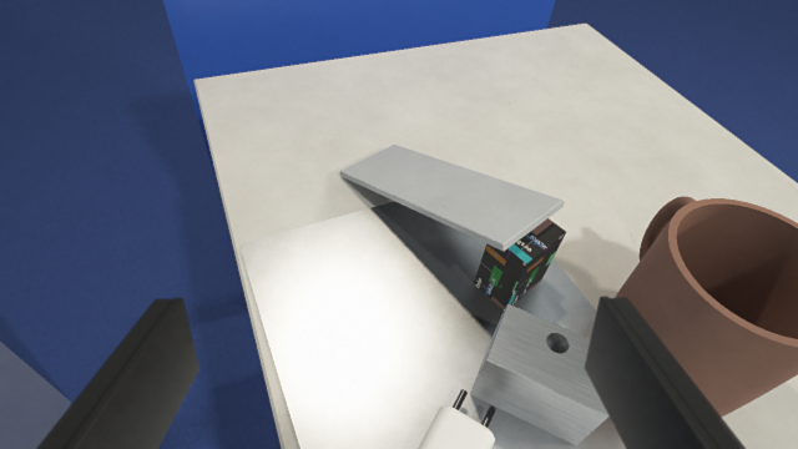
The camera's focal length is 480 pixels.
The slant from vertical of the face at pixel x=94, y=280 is 90 degrees.
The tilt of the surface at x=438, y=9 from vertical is 0 degrees.
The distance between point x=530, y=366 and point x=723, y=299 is 0.168 metres.
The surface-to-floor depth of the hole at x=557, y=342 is 0.014 metres.
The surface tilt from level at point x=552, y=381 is 1 degree.
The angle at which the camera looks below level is 49 degrees.
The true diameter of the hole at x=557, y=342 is 0.013 metres.
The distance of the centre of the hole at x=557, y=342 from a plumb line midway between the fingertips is 0.132 metres.
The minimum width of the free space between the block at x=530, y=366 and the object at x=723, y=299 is 0.019 metres.
